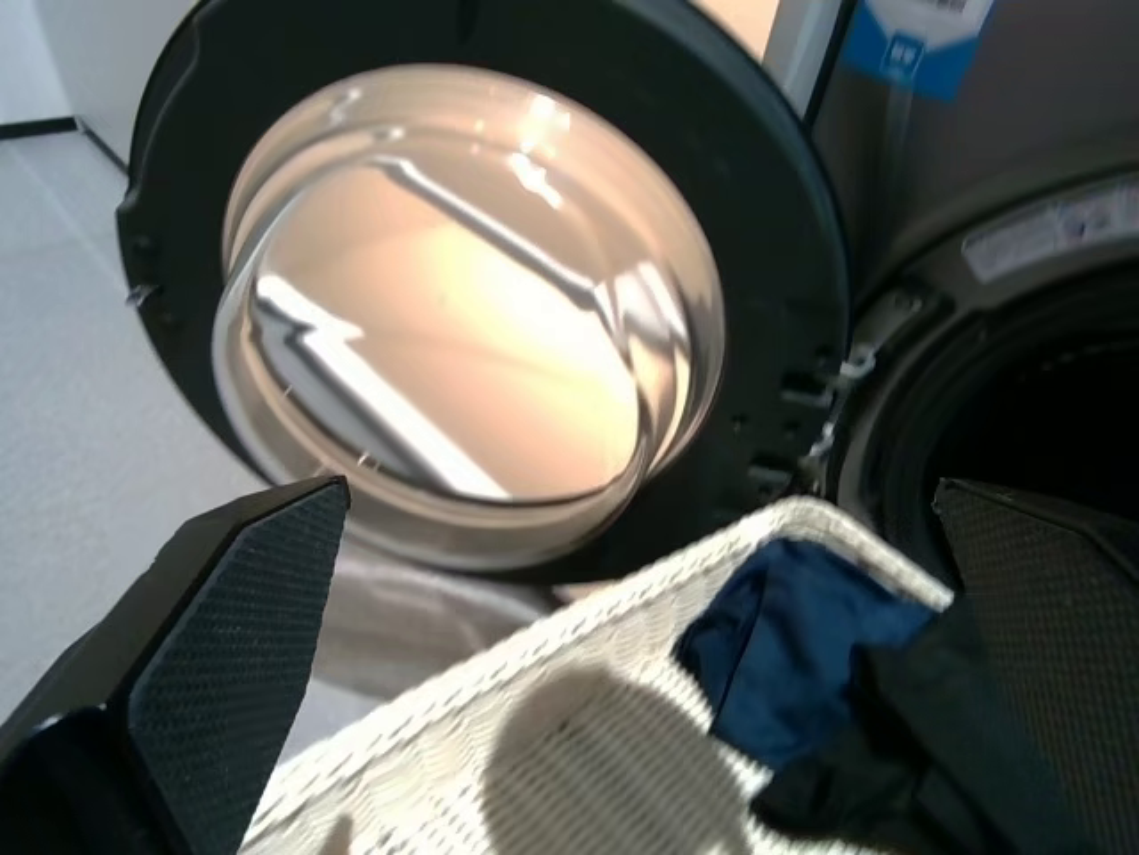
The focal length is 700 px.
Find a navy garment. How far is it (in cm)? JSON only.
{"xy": [769, 649], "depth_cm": 38.4}
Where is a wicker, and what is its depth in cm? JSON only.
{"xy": [559, 743], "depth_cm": 35.0}
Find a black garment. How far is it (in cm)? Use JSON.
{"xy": [935, 773], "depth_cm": 32.7}
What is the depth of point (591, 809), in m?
0.331
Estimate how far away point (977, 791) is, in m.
0.318
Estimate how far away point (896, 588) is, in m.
0.451
